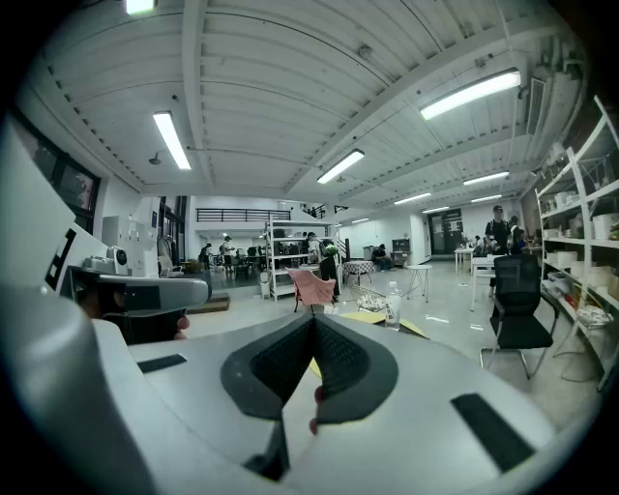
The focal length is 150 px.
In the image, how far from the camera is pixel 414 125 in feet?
5.214

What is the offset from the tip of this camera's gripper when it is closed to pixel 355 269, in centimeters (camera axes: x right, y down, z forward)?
(119.2, 68.6, 390.8)

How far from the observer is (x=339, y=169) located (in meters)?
2.446

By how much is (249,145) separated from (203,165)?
92.7 cm

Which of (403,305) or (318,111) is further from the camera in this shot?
(403,305)

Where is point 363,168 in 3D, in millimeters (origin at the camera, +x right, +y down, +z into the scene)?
(1148, -1729, 3078)

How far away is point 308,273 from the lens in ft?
7.076

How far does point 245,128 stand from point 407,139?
2.635 m

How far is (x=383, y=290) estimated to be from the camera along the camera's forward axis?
3305mm

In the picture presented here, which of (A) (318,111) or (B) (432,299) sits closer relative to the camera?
(A) (318,111)

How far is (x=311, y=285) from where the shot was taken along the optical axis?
2202mm

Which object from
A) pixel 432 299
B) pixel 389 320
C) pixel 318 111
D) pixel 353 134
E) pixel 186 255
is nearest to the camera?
pixel 389 320

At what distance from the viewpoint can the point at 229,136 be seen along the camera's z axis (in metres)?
1.780

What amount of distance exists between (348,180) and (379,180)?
2.687 feet

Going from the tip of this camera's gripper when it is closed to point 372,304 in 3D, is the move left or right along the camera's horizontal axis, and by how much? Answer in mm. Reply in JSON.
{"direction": "right", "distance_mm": 709}

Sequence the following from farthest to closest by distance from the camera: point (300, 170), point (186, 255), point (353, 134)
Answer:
point (186, 255) > point (300, 170) > point (353, 134)

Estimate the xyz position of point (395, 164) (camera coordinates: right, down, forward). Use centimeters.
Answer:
(183.8, -177.2, 281.8)

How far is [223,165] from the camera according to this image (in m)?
2.527

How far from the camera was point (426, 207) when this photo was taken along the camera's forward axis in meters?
4.870

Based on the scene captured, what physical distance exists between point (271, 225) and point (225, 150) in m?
1.818

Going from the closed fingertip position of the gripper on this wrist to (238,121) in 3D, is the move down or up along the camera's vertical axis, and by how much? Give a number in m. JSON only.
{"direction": "up", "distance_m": 1.721}

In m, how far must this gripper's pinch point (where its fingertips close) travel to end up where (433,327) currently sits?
2.383

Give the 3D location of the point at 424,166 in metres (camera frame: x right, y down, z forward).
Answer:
(2.321, -1.609, 2.428)

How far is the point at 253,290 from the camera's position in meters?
3.710

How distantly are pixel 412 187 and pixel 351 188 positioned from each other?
1.976m

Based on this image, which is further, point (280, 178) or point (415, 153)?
point (280, 178)

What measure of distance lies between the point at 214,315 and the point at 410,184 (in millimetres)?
5931
